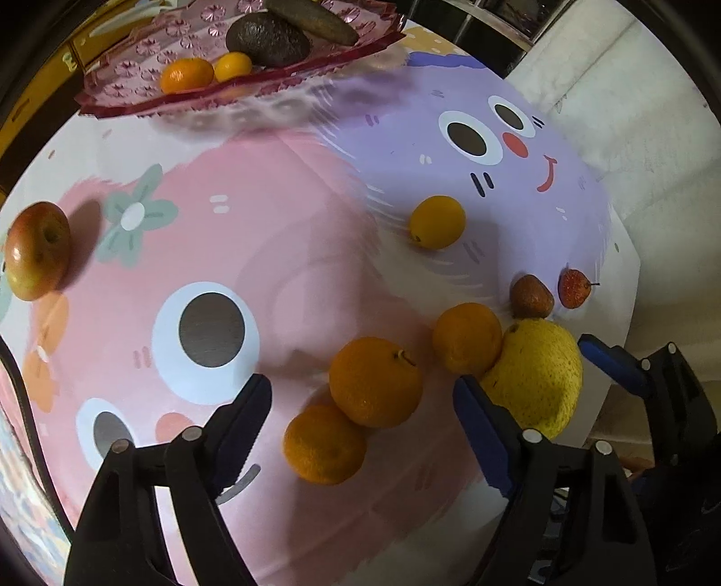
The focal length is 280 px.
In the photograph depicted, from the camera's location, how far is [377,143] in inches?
7.11

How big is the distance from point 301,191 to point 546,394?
179 mm

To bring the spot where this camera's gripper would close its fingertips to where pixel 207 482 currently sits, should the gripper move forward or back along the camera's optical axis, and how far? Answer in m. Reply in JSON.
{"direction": "back", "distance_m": 0.074}

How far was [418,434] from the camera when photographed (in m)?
0.15

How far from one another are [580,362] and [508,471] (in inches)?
3.63

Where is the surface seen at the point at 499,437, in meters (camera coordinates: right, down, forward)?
(0.044, 0.041, 0.072)

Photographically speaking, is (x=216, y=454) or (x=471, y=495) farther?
(x=471, y=495)

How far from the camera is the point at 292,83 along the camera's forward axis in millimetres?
121

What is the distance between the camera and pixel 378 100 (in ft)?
0.62

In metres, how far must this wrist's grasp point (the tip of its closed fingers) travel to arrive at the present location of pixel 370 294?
0.05

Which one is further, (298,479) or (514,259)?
(514,259)

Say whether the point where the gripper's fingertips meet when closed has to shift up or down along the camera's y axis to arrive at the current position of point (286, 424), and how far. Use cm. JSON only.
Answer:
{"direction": "down", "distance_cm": 3.0}

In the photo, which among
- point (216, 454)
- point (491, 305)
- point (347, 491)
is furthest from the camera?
point (491, 305)

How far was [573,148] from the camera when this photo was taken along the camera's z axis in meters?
0.25

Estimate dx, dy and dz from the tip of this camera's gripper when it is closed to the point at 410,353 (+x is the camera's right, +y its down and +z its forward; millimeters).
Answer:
(30, -7, 28)

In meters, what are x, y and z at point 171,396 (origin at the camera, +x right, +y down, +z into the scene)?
(-0.108, 0.052, 0.128)

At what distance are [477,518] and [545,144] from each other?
0.38 metres

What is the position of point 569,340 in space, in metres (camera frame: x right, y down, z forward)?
(0.111, 0.018, 0.116)

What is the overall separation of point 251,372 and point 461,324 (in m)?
0.11

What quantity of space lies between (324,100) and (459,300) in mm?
188

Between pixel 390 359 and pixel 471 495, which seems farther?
pixel 471 495

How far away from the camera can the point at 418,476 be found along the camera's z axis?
147 millimetres

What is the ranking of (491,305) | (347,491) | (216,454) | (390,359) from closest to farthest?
(216,454) < (390,359) < (347,491) < (491,305)

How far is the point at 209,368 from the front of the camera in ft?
0.45

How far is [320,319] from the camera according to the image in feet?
0.50

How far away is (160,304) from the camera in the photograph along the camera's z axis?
135 mm

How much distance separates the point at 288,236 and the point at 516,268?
0.535 feet
